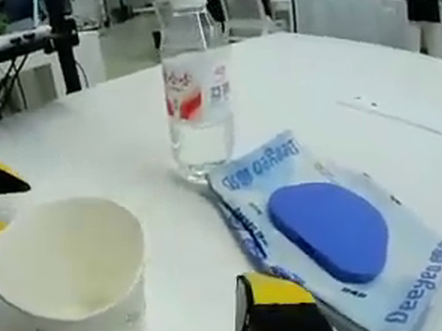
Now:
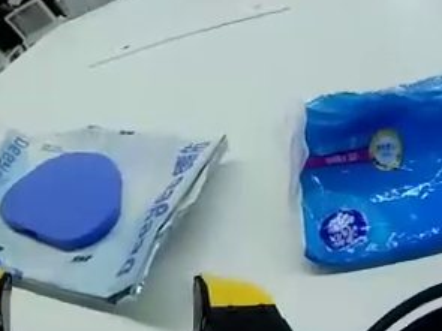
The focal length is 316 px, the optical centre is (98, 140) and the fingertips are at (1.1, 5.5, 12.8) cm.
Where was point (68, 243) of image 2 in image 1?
[340, 272]
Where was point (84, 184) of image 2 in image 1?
[359, 227]
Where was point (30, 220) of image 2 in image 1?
[305, 232]
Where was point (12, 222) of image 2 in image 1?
[283, 224]
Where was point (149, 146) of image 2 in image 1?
[412, 223]
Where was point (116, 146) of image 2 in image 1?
[385, 206]
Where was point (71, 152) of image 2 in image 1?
[344, 186]
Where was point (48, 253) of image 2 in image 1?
[320, 273]
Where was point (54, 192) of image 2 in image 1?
[331, 218]
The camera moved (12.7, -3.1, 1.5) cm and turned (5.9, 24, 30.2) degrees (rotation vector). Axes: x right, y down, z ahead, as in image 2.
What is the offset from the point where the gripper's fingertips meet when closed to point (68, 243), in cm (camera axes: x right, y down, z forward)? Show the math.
Match in image 1: (340, 272)
Lens distortion: too large to triangulate
Estimated depth ≈ 17.3 cm
Right of the camera ≈ -1.7 cm
Down from the camera ≈ 5.9 cm
Offset = (right, down, depth) - fingertips = (-1.7, 5.9, 17.3) - (1.1, 5.5, 12.8) = (-2.8, 0.4, 4.5) cm
Between the fingers? no
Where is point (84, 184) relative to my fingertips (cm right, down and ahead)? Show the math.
Match in image 1: (359, 227)
Lens distortion: too large to triangulate
Estimated depth ≈ 20.6 cm
Right of the camera = (x - centre x) × depth / focal length = (84 - 98) × 20.6 / 316 = -0.9 cm
Down from the camera = (y - centre y) × depth / focal length = (184 - 140) × 20.6 / 316 = 2.9 cm
Offset = (right, down, depth) - fingertips = (-0.9, 2.9, 20.6) - (1.1, 5.5, 12.8) = (-2.0, -2.6, 7.8) cm
Between the fingers? no
